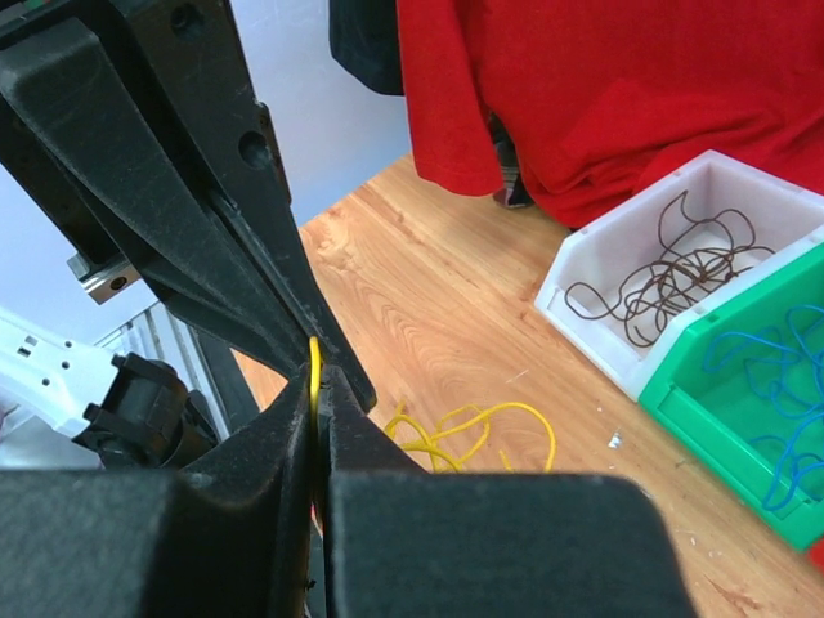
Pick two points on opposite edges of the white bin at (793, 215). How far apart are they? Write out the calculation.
True size ≈ 18.7 cm
Edges: (572, 343), (776, 177)
Size in the image = sqrt((776 - 572)^2 + (343 - 177)^2) = 263 px
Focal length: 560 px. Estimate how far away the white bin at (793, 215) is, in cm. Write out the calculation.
Depth = focal length * true size / size in the image = 560 * 18.7 / 263 = 39.8 cm
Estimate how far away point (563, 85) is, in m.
0.446
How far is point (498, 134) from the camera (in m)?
0.543
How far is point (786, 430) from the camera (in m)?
0.362
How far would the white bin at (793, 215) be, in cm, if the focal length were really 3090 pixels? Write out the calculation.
Depth = focal length * true size / size in the image = 3090 * 18.7 / 263 = 219.7 cm
